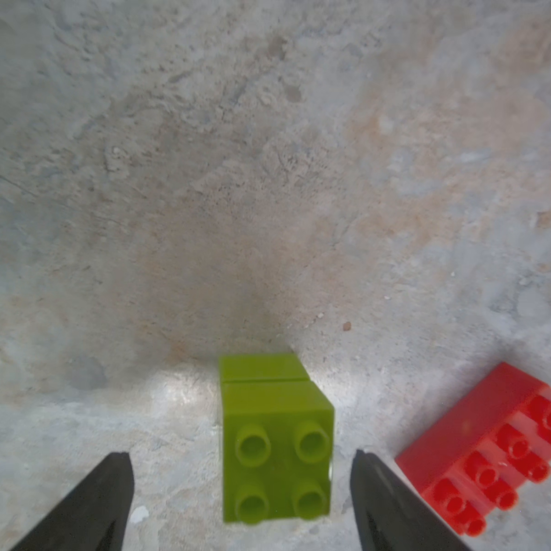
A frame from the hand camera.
Centering the tool tip on the long red studded plastic brick at pixel (491, 453) calls for a sideways translation of 98 mm right.
Along the tool axis, the long red studded plastic brick at pixel (491, 453) sits beyond the tool tip by 19 mm.
